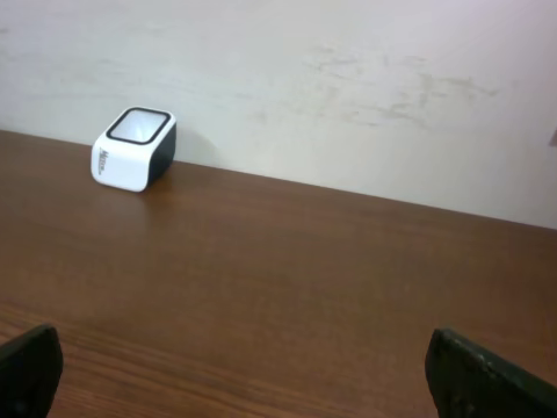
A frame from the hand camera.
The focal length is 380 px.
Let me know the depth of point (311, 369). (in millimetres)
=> 308 mm
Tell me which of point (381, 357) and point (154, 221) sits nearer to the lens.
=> point (381, 357)
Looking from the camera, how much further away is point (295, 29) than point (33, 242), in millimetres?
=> 148 mm
